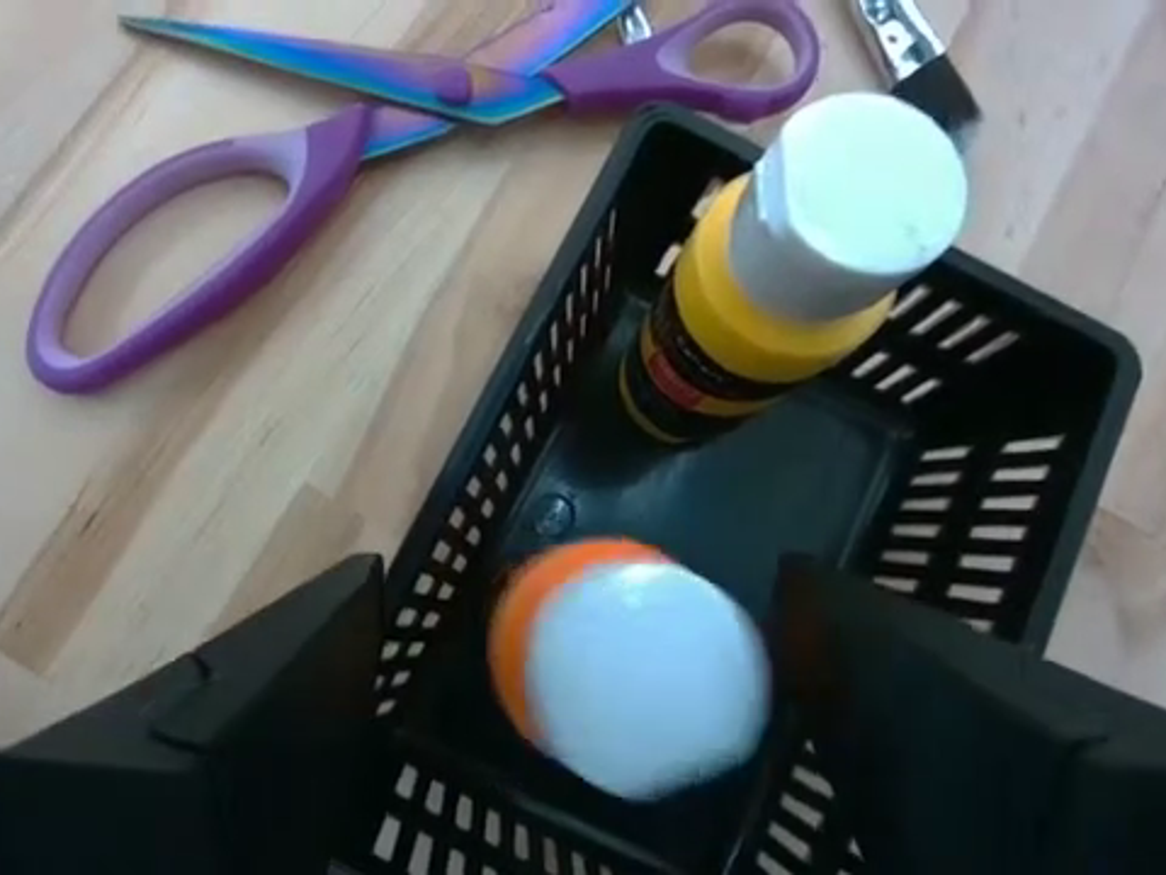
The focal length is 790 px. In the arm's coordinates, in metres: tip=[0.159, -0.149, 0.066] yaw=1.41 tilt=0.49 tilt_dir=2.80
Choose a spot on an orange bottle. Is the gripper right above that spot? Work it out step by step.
Orange bottle: at (627, 669)
Spot straight below the gripper: (584, 581)
Error right in the picture ≈ 0.000 m
Error up in the picture ≈ -0.009 m
Picture right, in the arm's axes = (cos(yaw), sin(yaw)) = (cos(1.41), sin(1.41)) = (0.160, 0.987)
Picture up, in the arm's axes = (-sin(yaw), cos(yaw)) = (-0.987, 0.160)
Move = error right · picture right + error up · picture up = 0.000 · (0.160, 0.987) + (-0.009) · (-0.987, 0.160) = (0.009, -0.001) m
Goal = tip + move = (0.159, -0.149) + (0.009, -0.001) = (0.168, -0.150) m
Length of the move = √(0.009² + (-0.001)²) = 0.009 m
Lined up (within 0.02 m)? 0.009 < 0.02, so yes
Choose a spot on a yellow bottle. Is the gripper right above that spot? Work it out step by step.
Yellow bottle: at (783, 268)
Spot straight below the gripper: (584, 581)
Error right in the picture ≈ 0.026 m
Error up in the picture ≈ 0.042 m
Picture right, in the arm's axes = (cos(yaw), sin(yaw)) = (cos(1.41), sin(1.41)) = (0.160, 0.987)
Picture up, in the arm's axes = (-sin(yaw), cos(yaw)) = (-0.987, 0.160)
Move = error right · picture right + error up · picture up = 0.026 · (0.160, 0.987) + 0.042 · (-0.987, 0.160) = (-0.037, 0.032) m
Goal = tip + move = (0.159, -0.149) + (-0.037, 0.032) = (0.122, -0.117) m
Length of the move = √((-0.037)² + 0.032²) = 0.049 m
Lined up (within 0.02 m)? 0.049 ≥ 0.02, so no
